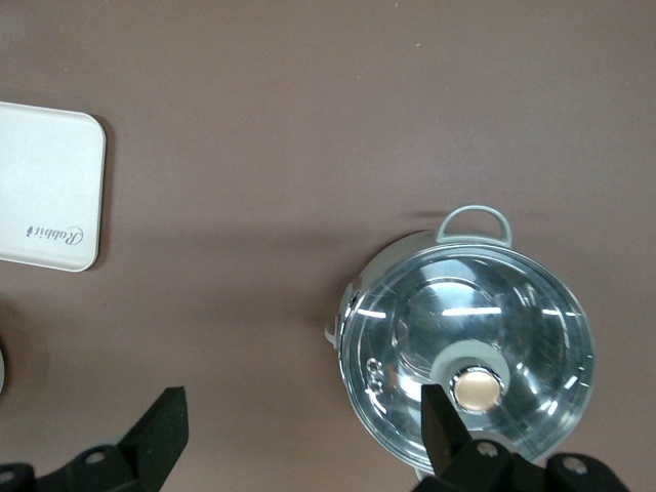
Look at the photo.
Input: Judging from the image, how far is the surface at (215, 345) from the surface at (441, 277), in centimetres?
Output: Just about 32.1 cm.
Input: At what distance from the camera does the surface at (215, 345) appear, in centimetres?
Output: Close to 55.5 cm.
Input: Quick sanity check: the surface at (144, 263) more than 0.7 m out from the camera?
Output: No.
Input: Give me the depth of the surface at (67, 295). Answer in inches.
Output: 22.5 in, roughly.
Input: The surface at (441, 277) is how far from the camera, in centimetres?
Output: 46.7 cm, roughly.
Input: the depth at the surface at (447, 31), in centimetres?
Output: The depth is 47.4 cm.
